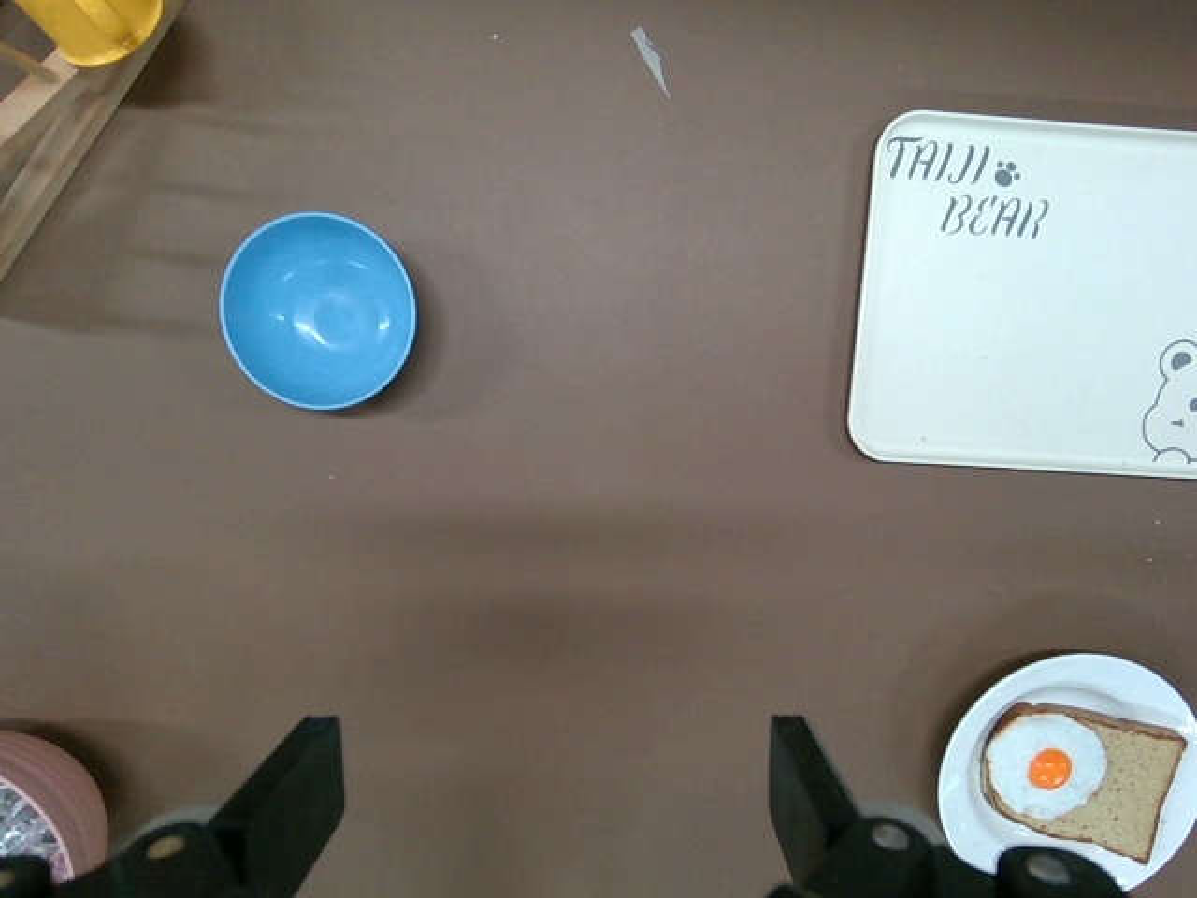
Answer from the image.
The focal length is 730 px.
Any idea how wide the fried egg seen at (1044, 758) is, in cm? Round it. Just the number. 8
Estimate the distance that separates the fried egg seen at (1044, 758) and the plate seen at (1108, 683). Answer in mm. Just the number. 79
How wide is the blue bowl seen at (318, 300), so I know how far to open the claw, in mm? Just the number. 132
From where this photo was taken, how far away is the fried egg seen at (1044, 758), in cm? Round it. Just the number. 58
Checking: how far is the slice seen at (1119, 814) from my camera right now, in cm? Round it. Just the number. 56
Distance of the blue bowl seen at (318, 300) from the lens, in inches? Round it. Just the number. 21
